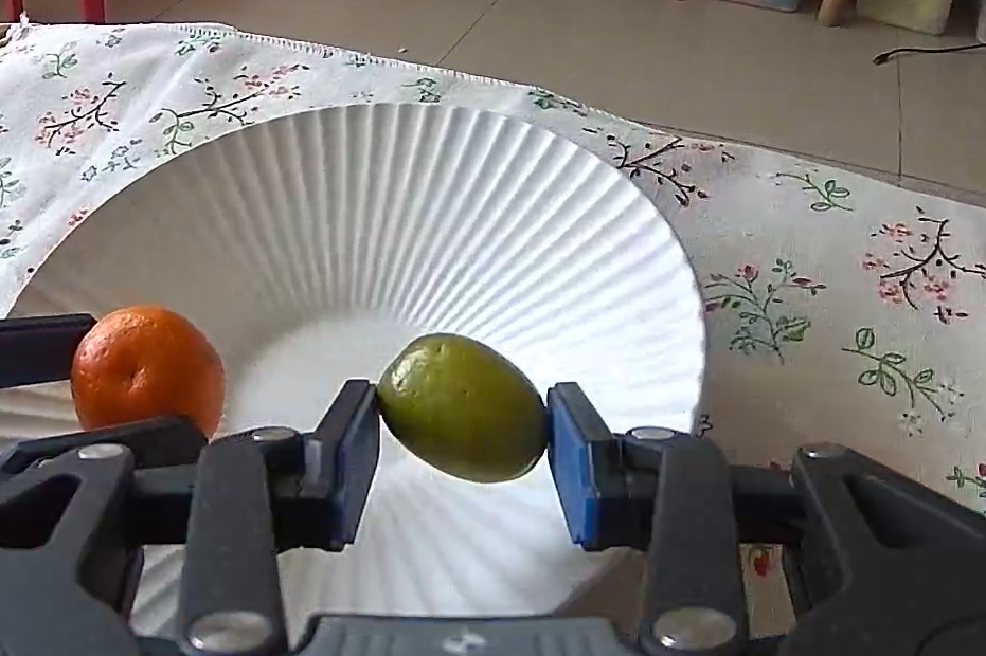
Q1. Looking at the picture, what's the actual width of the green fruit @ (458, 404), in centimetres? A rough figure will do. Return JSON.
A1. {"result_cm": 3}

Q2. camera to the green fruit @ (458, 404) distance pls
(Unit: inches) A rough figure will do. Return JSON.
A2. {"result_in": 5}

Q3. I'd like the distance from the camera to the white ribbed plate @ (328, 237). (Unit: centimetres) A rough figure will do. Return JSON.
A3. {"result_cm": 27}

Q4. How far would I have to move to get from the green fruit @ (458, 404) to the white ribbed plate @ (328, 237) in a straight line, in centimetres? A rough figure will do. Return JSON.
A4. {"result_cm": 15}

